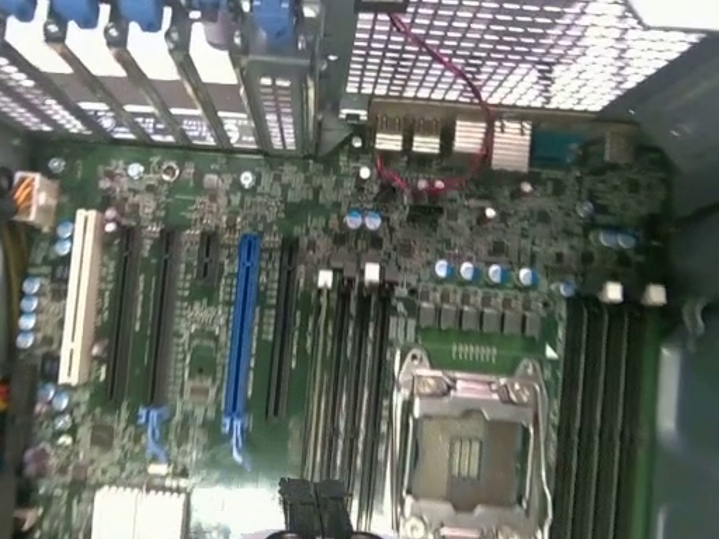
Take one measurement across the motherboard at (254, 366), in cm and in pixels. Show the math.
Real size: about 26.7 cm
Edge pixels: (39, 371), (565, 361)
Apparent size = sqrt((565 - 39)^2 + (371 - 361)^2) = 526 px
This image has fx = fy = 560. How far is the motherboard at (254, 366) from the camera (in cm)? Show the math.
Distance from the camera = focal length * real size / apparent size = 560 * 26.7 / 526 = 28.4 cm
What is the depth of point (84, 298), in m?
0.273
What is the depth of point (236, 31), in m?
0.176
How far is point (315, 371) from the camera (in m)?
0.280
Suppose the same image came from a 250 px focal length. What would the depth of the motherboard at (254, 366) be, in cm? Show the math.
Distance from the camera = focal length * real size / apparent size = 250 * 26.7 / 526 = 12.7 cm
